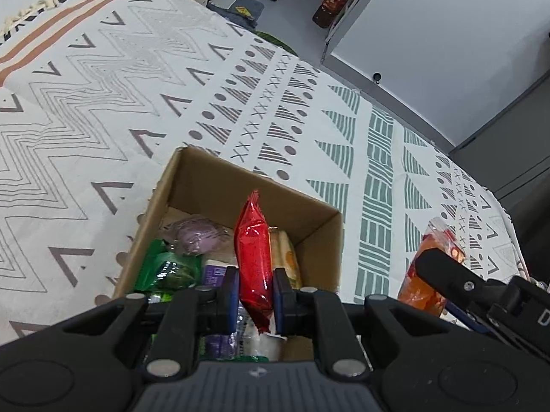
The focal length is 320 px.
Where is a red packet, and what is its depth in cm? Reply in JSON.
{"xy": [255, 243], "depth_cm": 14.9}
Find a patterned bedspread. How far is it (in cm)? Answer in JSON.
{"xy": [47, 120], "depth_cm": 30.5}
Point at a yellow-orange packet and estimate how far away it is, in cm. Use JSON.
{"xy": [288, 256], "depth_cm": 26.7}
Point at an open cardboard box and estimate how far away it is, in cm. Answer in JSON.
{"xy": [218, 180], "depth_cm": 26.4}
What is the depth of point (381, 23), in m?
1.191
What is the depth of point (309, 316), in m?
0.099
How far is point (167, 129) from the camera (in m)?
0.366
